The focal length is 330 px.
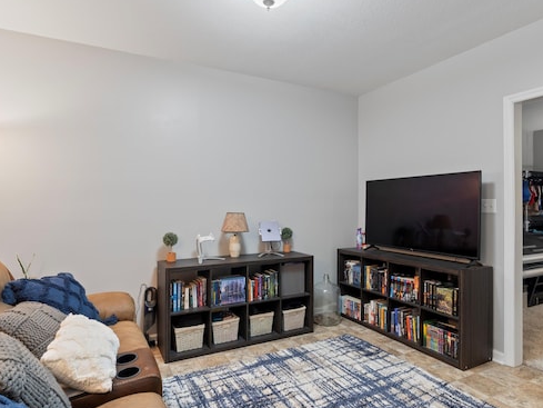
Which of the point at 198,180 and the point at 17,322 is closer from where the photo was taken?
the point at 17,322

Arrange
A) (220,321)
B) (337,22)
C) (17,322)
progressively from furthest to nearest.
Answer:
1. (220,321)
2. (337,22)
3. (17,322)

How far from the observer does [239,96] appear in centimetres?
341

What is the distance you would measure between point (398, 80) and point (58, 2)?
3166mm

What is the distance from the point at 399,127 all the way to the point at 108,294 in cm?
326

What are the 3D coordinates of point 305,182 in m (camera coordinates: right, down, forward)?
(0.39, -0.24, 3.80)

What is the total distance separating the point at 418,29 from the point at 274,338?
288cm

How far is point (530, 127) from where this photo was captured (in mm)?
5378

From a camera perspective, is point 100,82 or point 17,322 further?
point 100,82

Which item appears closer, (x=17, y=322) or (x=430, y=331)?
(x=17, y=322)

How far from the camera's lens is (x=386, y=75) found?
3509 mm

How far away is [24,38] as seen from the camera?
2.55 meters

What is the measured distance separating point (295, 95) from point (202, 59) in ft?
3.75

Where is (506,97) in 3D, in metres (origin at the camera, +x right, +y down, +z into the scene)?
(1.86, -0.85, 2.69)

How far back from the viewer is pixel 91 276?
9.02 ft

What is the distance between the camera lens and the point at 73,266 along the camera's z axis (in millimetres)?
2689

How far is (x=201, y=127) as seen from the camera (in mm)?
3228

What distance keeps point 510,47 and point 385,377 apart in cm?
273

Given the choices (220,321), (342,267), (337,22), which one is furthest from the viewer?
(342,267)

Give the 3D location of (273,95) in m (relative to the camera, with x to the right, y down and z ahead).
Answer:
(0.02, -1.18, 3.61)

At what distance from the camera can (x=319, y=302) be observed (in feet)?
12.2

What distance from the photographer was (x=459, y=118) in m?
3.07

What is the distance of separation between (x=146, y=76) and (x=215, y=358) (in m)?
2.56
